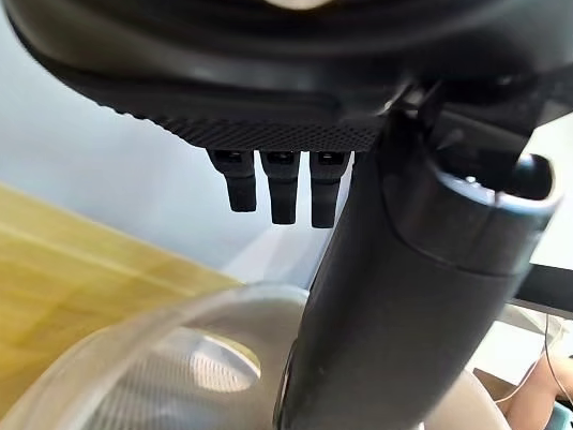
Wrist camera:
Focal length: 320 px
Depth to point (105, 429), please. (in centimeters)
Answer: 14
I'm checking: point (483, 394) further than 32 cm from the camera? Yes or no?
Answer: No
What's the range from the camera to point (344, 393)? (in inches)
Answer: 3
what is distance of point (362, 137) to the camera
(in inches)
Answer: 3
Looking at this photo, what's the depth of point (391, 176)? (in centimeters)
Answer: 6
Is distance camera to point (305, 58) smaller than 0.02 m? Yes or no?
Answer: No
